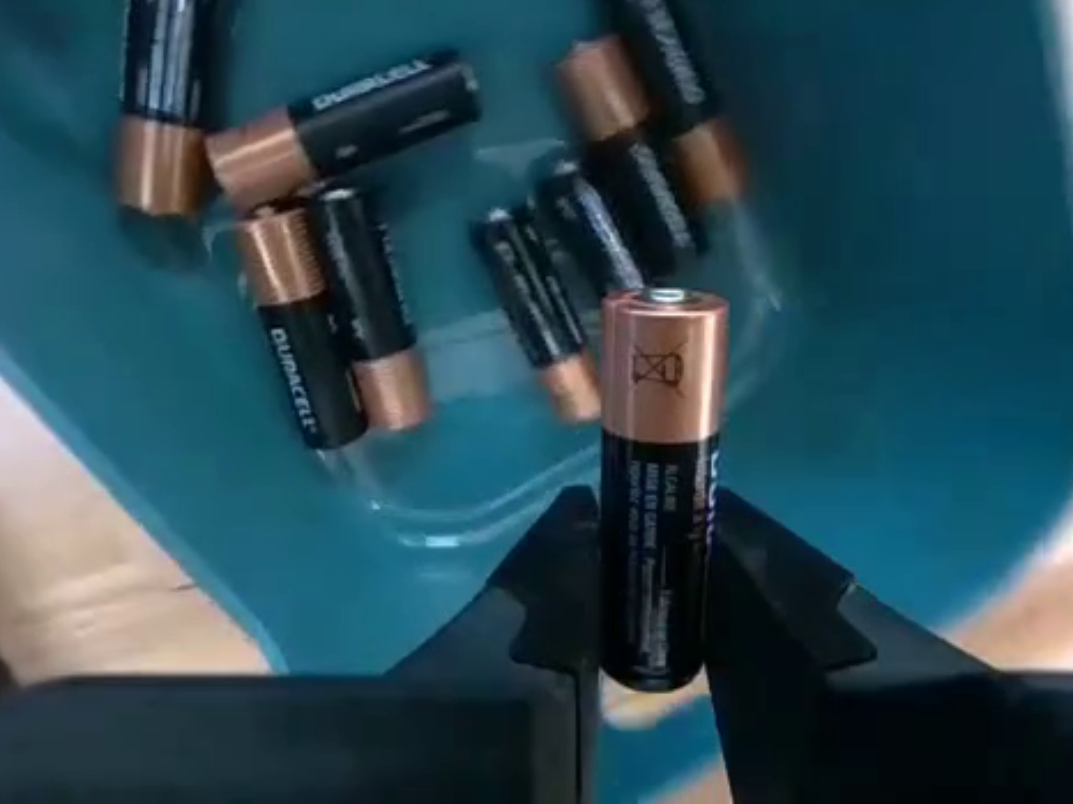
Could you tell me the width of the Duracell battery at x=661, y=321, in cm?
1.3 cm
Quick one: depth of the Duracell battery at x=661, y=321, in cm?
7.9 cm
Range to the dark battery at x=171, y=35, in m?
0.126 m
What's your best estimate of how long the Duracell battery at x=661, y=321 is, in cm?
4.7 cm
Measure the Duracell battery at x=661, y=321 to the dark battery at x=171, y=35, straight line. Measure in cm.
10.7 cm
